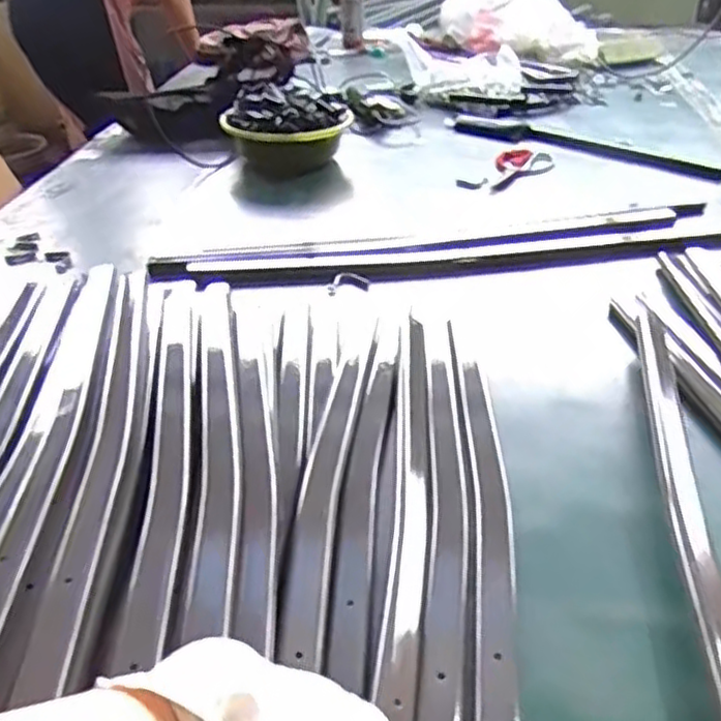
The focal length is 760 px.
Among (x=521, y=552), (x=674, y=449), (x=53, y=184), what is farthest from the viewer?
(x=53, y=184)

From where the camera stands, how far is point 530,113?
1.563 metres

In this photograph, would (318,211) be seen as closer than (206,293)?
No

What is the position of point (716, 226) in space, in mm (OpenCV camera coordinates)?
(504, -190, 1067)

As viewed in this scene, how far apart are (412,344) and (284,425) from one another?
0.641ft

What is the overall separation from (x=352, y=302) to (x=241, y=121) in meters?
0.536

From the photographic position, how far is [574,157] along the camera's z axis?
4.376 feet

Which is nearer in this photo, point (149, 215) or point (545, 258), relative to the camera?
point (545, 258)

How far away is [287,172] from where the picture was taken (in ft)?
4.185

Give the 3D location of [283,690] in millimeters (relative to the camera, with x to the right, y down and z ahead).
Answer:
(-33, 143, 329)

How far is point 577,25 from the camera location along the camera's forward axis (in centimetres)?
201.7

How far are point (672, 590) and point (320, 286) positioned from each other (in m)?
0.535

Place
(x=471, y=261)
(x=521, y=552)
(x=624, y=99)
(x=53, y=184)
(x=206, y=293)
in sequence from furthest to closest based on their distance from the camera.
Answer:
1. (x=624, y=99)
2. (x=53, y=184)
3. (x=471, y=261)
4. (x=206, y=293)
5. (x=521, y=552)

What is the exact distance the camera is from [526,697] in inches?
18.16

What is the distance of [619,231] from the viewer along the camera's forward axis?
3.421 feet

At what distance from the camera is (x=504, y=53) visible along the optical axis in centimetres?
173.6

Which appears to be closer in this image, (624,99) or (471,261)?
(471,261)

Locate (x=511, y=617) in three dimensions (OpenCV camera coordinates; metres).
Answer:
(0.102, 0.174, 0.512)

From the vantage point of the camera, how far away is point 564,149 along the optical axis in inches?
53.90

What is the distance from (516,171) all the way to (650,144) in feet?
1.099

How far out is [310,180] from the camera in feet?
4.235

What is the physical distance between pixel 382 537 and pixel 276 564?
8.2 cm

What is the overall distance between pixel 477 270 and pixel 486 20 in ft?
4.409
